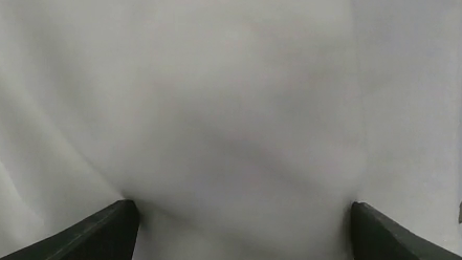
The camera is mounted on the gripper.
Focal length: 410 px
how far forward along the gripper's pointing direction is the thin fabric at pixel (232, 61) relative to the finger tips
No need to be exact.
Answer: 37 millimetres.
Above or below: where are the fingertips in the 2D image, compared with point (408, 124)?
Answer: Below.
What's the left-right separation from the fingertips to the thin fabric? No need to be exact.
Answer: 3 millimetres to the left.
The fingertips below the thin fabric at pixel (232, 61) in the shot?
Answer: Yes.
